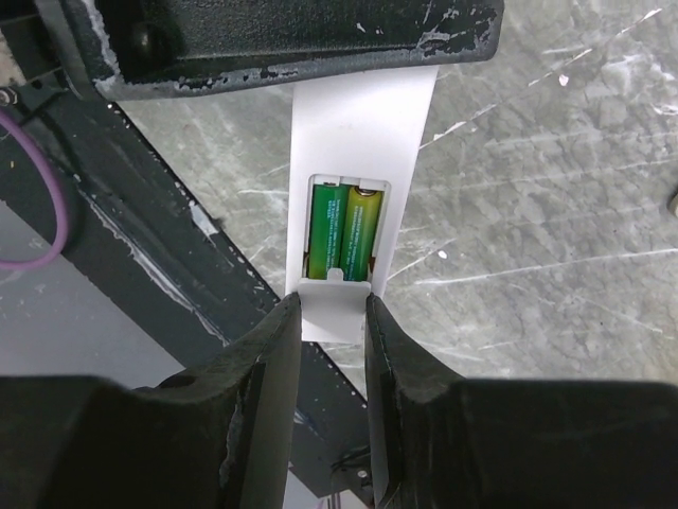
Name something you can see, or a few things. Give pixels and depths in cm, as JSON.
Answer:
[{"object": "remote control", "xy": [362, 122], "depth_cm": 11.9}, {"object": "small white battery cover", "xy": [335, 305], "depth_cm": 15.8}]

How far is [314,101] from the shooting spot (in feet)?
0.379

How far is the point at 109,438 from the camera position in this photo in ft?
0.118

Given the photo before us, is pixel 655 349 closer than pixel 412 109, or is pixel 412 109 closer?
pixel 412 109

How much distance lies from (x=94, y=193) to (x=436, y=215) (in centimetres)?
25.1

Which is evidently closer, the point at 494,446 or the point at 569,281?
the point at 494,446

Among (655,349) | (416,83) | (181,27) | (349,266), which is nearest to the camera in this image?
(181,27)

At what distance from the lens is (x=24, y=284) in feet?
1.117

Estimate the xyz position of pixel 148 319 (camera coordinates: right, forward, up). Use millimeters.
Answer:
(-170, 356, -58)

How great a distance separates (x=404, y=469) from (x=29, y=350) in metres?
0.438

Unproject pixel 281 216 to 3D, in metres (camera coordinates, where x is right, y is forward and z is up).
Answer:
(-0.049, 0.312, 0.026)

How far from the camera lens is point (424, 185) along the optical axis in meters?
0.299

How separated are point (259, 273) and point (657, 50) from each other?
0.309m

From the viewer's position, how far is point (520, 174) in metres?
0.294

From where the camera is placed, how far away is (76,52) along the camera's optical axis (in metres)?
0.076

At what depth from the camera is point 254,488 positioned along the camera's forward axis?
7.7 centimetres

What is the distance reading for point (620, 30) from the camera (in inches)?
9.80
